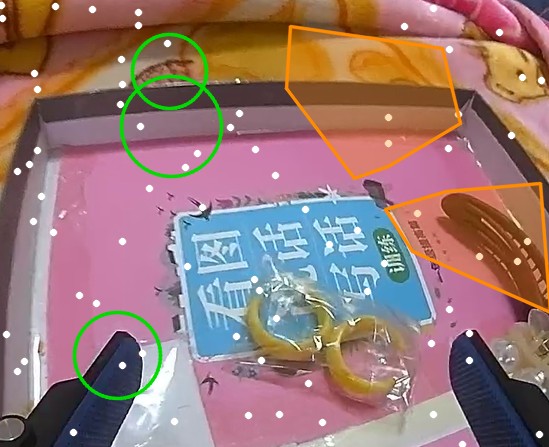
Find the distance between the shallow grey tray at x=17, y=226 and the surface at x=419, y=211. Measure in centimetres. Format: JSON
{"answer_cm": 22.4}
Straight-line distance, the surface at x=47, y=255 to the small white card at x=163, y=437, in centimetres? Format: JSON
{"answer_cm": 11.2}
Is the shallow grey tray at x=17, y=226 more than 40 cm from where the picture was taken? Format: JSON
{"answer": false}
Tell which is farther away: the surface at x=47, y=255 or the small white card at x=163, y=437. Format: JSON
{"answer": "surface at x=47, y=255"}
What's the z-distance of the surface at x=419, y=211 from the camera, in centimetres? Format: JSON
{"answer_cm": 26.3}
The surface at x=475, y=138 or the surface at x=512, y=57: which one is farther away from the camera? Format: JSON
{"answer": "surface at x=512, y=57"}
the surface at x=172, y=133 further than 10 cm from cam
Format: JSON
{"answer": true}
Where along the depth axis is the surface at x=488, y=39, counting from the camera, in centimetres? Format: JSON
{"answer_cm": 42.7}
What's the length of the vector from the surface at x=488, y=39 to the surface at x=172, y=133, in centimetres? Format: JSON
{"answer_cm": 37.0}
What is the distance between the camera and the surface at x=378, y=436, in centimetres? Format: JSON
{"answer_cm": 17.5}
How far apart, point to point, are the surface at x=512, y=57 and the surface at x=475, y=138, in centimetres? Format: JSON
{"answer_cm": 17.0}
